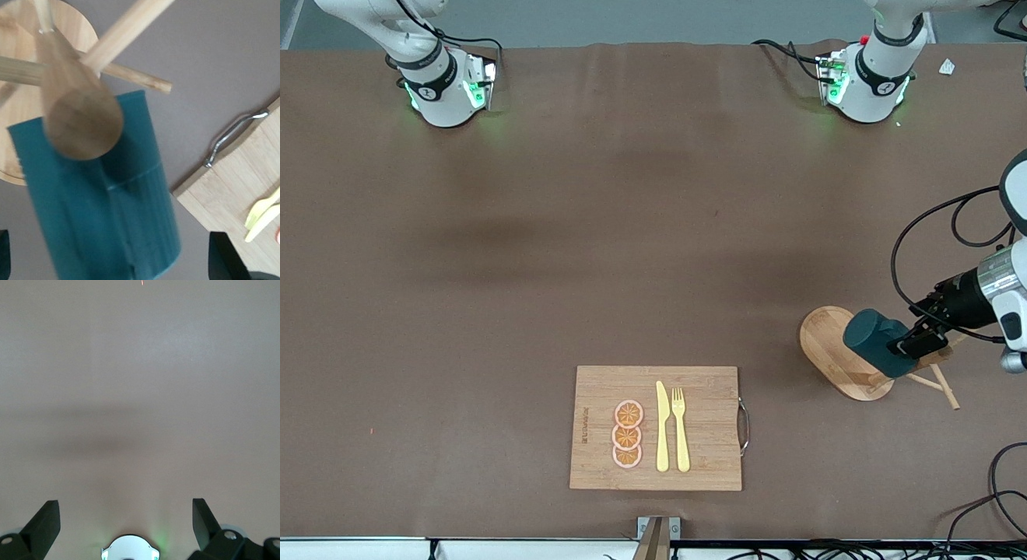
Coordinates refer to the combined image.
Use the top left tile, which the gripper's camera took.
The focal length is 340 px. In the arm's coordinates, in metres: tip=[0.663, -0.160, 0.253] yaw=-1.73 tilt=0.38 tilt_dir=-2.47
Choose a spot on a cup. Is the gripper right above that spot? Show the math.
Cup: at (97, 215)
Where the gripper would land: (108, 250)
Error right in the image: about -0.006 m
Error up in the image: about 0.030 m
Image right, in the arm's axes = (cos(yaw), sin(yaw)) = (cos(-1.73), sin(-1.73)) = (-0.159, -0.987)
Image up, in the arm's axes = (-sin(yaw), cos(yaw)) = (0.987, -0.159)
Move = error right * image right + error up * image up = -0.006 * (-0.159, -0.987) + 0.030 * (0.987, -0.159) = (0.031, 0.001) m
Target = tip + move = (0.663, -0.160) + (0.031, 0.001) = (0.694, -0.159) m
Length of the move = sqrt(0.031^2 + 0.001^2) = 0.031 m
Lined up (within 0.02 m)? 0.031 >= 0.02, so no
